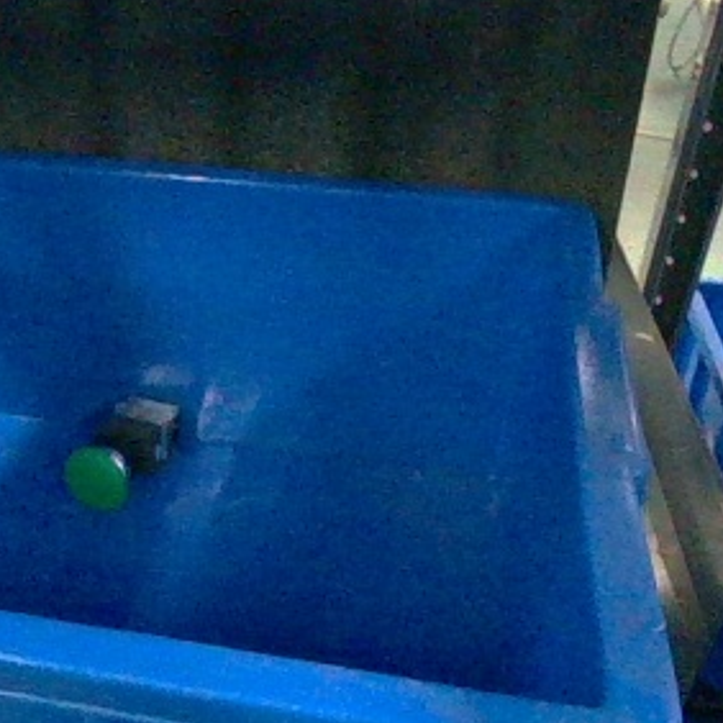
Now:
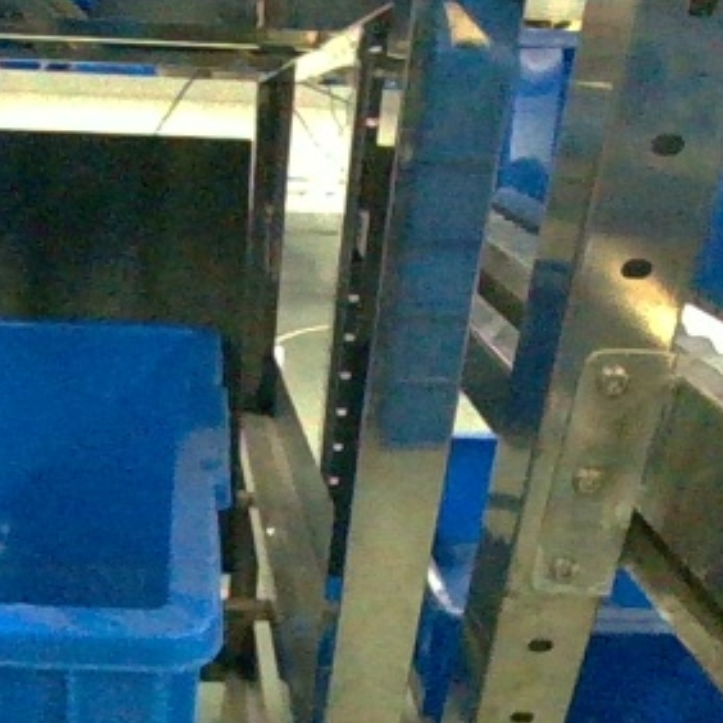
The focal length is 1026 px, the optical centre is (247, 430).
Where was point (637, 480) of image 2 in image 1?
out of view
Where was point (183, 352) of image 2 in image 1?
[550, 234]
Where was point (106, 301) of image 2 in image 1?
[452, 161]
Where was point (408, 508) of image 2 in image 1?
out of view
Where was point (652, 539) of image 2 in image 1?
out of view
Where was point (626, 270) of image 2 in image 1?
out of view
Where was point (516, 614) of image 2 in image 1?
out of view
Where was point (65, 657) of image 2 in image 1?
out of view
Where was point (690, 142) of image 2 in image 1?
out of view
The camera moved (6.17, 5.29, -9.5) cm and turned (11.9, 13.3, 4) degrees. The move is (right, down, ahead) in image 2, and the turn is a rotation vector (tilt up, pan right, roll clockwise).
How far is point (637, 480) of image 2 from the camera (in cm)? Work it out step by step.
Same point in image 1: out of view, so can't triangulate
Depth by eye ≈ 45.0 cm
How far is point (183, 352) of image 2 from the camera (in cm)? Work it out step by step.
Same point in image 1: (550, 234)
Lens distortion: small
Corrected for the turn = (550, 234) rotated by (-11.9, -13.3, -4) degrees = (294, 442)
Disparity in x = 294 − 183 = 111 px
Pixels from centre = 294 − 247 = 47 px
Depth = (focal length × move right − pixels from centre × move ahead) / disparity = (1026 × 6.17 − 47 × (-9.5)) / 111 = (6330.42 − (-446.5)) / 111 = 6776.92 / 111 = 61.1 cm
